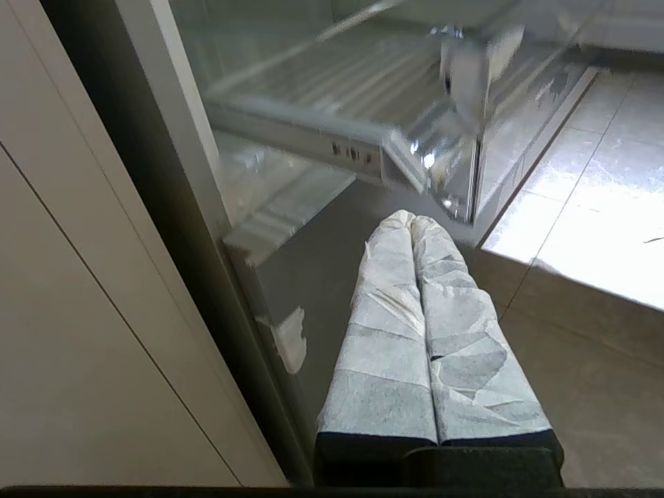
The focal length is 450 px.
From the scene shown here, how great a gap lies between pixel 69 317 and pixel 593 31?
0.683m

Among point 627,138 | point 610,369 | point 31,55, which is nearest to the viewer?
point 31,55

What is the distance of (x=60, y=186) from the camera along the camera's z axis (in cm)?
36.0

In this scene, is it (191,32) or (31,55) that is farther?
(191,32)

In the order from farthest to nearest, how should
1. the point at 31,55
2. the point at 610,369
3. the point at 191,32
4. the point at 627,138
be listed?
the point at 627,138 > the point at 610,369 > the point at 191,32 > the point at 31,55

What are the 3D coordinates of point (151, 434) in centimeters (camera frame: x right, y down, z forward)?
(-20.4, 21.2, 52.5)

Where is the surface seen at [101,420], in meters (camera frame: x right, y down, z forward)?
(-0.230, 0.172, 0.466)

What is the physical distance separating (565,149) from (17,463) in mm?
1886

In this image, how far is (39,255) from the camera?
36.6cm

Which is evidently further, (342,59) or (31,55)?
(342,59)

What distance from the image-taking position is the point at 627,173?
1.588 metres

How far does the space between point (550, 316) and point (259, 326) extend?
99.6 centimetres

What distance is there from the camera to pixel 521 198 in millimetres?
1569

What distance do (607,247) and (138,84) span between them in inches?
56.87

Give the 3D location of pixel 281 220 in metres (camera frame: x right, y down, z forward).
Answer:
(-0.051, -0.029, 0.474)

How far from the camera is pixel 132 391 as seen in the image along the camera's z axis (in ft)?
1.588

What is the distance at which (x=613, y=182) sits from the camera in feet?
5.125

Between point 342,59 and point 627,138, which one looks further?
point 627,138

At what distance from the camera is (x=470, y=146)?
1.020ft

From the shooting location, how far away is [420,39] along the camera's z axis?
1.651ft

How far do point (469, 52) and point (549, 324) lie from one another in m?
1.126

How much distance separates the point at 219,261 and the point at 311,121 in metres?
0.174

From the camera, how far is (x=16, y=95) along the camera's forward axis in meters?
0.320
